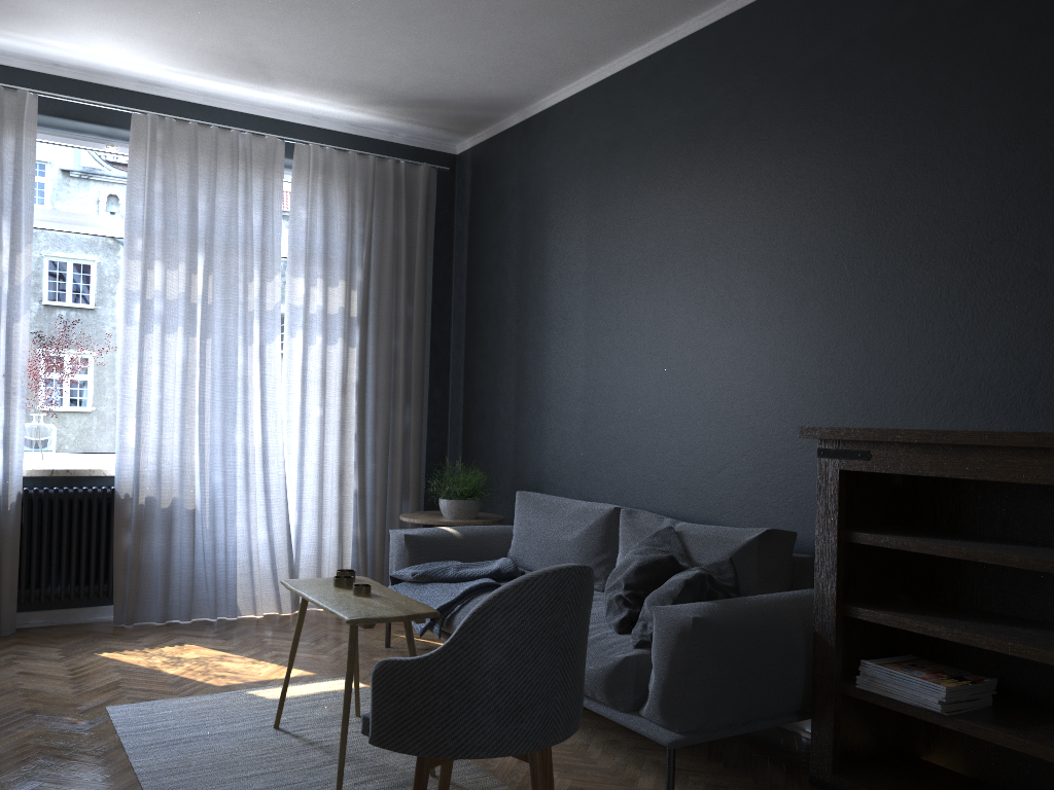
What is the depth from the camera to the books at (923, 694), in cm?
273.5
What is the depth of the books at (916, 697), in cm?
273.1
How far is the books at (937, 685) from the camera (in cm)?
272.7
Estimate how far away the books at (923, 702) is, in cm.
273.1
